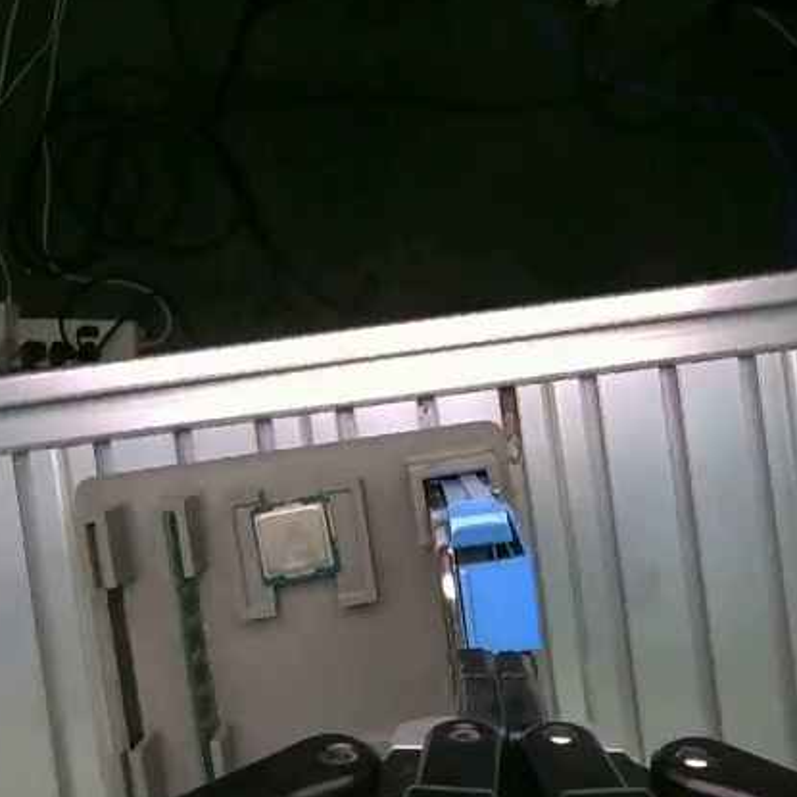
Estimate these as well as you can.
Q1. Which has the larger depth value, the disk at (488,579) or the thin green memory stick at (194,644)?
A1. That's the thin green memory stick.

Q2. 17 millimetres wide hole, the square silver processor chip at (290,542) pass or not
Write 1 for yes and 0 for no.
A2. 0

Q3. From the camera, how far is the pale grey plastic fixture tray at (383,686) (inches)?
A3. About 14.2 inches.

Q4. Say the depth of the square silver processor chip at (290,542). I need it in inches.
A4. The depth is 13.7 inches.

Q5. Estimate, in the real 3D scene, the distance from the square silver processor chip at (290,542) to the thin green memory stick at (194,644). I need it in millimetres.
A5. It's about 63 millimetres.

